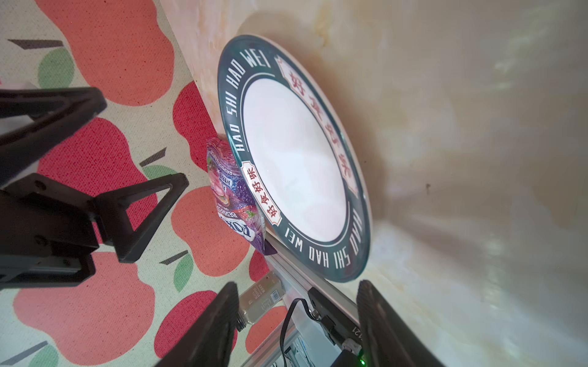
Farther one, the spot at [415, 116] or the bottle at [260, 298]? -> The bottle at [260, 298].
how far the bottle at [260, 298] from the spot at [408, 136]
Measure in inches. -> 15.8 inches.
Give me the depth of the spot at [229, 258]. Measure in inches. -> 17.4 inches.
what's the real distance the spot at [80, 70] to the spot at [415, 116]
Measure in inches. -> 16.7 inches.
